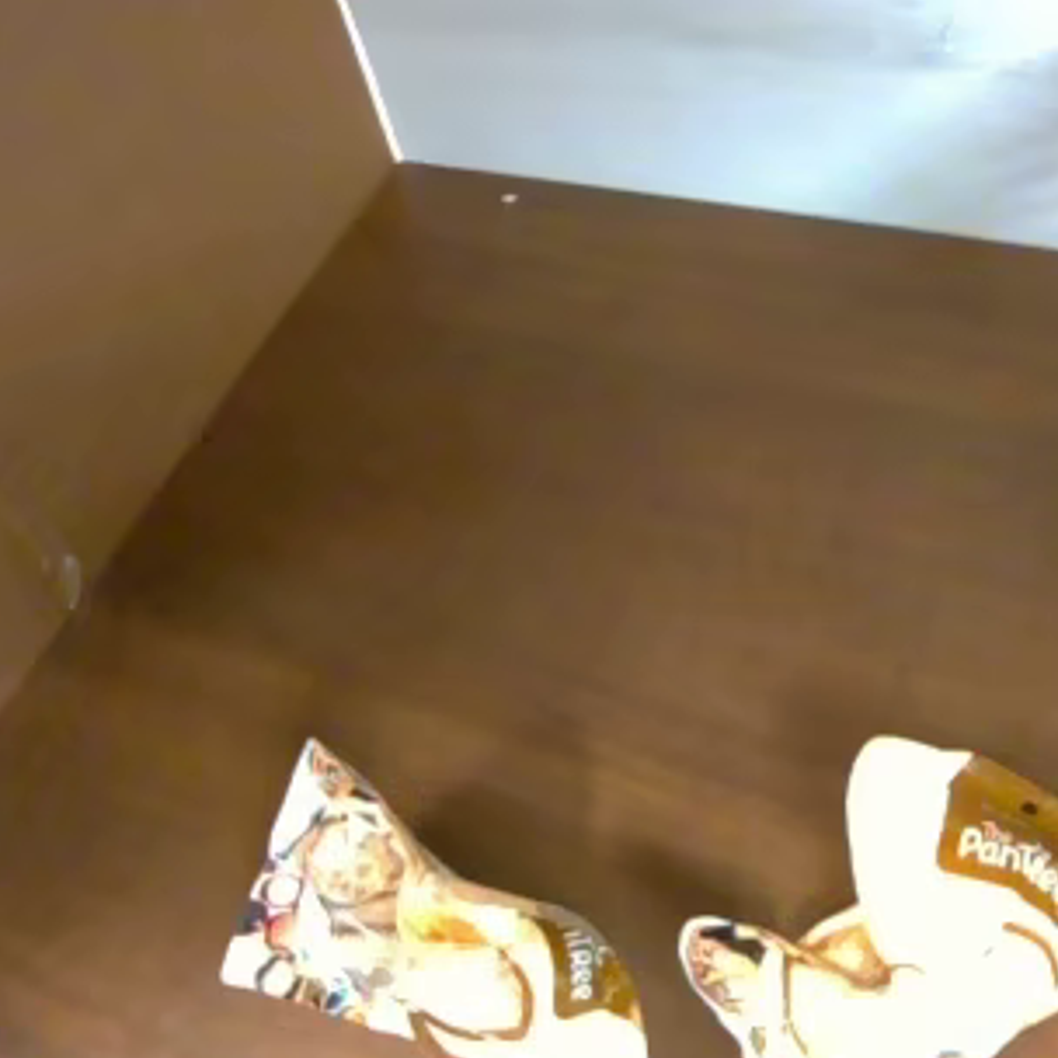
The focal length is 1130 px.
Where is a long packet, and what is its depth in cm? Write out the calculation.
Location: (433, 958)
Endpoints: (266, 861), (639, 1006)
Span in pixels = √((639 - 266)² + (1006 - 861)²) = 400 px
Physical span ≈ 18.2 cm
Depth = focal length × physical span / span in pixels = 1130 × 18.2 / 400 = 51.4 cm
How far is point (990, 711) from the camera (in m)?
0.561
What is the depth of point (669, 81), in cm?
72.7
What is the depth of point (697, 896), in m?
0.533
